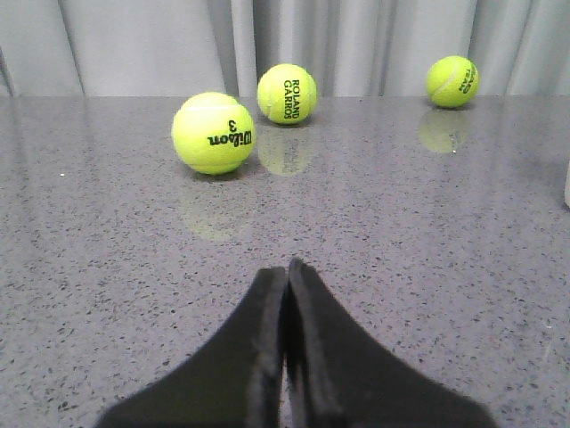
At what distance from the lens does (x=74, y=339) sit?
0.204 metres

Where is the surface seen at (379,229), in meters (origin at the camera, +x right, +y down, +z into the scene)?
(0.064, 0.024, 0.296)

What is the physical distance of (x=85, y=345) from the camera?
0.201 m

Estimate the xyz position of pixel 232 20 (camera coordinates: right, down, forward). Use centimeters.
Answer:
(-7.2, -23.3, 59.2)

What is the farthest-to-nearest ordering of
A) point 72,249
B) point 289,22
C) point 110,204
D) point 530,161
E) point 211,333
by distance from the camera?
point 289,22
point 530,161
point 110,204
point 72,249
point 211,333

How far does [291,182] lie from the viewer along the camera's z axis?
0.364 meters

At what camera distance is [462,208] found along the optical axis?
32.6 centimetres

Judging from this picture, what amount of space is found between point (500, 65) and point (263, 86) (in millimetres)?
374

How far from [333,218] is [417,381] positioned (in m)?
0.244

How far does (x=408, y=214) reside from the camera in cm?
31.5

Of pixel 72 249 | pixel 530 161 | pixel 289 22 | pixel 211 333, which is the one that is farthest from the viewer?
pixel 289 22

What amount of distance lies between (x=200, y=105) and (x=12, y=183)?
0.547 feet

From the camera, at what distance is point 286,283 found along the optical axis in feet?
0.363

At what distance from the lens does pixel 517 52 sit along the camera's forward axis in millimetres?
634

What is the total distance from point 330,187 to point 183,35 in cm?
35.5

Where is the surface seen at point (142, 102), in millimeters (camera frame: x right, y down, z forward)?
(-194, -125, 595)

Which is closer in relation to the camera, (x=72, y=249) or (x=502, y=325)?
(x=502, y=325)

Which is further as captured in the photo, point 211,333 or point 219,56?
point 219,56

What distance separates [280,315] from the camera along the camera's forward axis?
97mm

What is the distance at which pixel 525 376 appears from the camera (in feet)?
0.615

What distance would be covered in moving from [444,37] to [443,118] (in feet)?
0.491

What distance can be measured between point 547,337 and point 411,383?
18.1 centimetres
